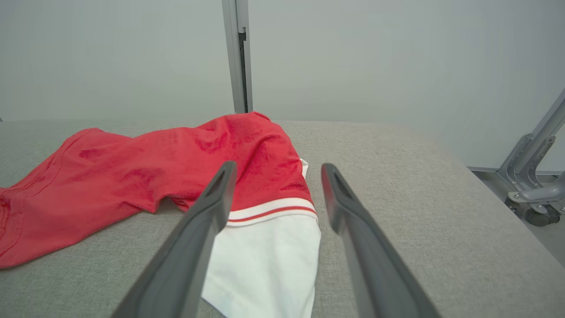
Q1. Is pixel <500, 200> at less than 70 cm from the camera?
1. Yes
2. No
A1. 1

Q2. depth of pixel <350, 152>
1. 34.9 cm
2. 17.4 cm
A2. 1

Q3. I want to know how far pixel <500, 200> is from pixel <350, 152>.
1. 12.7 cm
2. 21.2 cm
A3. 2

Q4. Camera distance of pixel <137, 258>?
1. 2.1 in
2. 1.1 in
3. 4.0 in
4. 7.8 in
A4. 4

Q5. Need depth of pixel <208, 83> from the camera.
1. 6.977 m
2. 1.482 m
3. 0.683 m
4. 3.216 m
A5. 3

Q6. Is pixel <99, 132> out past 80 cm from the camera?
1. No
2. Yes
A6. 1

